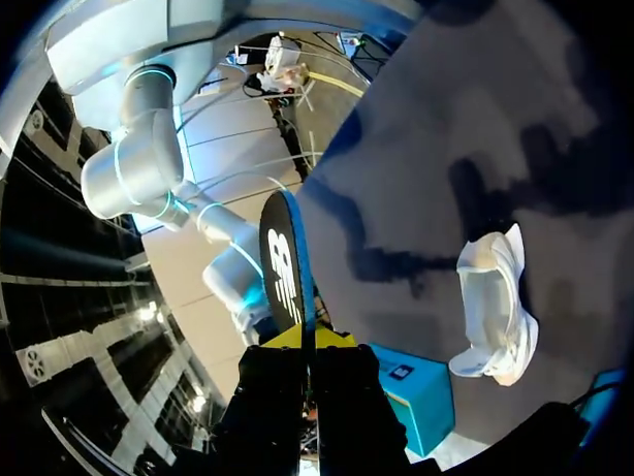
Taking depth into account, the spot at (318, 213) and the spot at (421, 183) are 44.5cm apart.
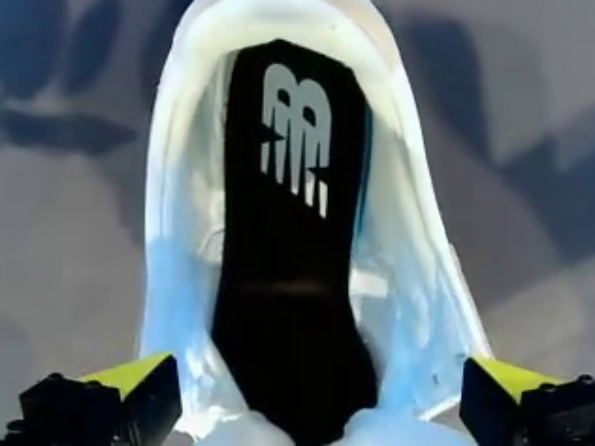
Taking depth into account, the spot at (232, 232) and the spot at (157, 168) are 5.6cm apart.
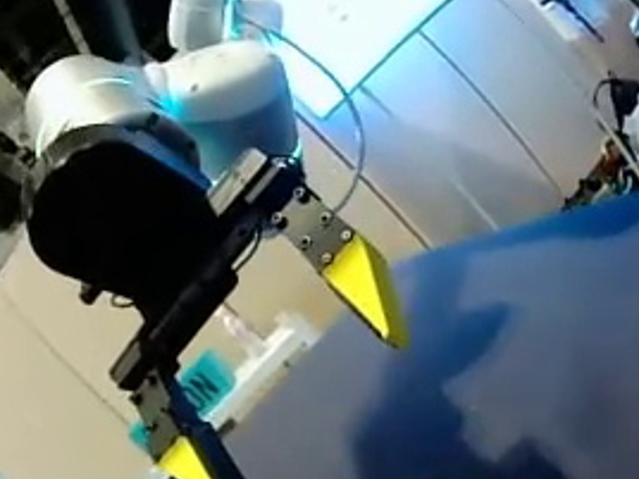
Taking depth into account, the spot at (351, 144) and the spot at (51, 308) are 159.7cm apart.
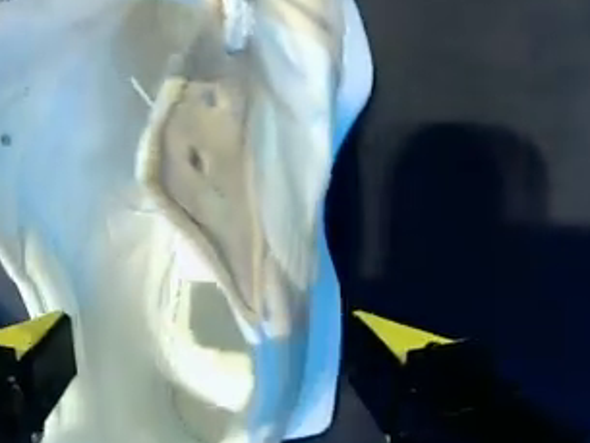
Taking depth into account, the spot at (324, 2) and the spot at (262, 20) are 3.1cm apart.
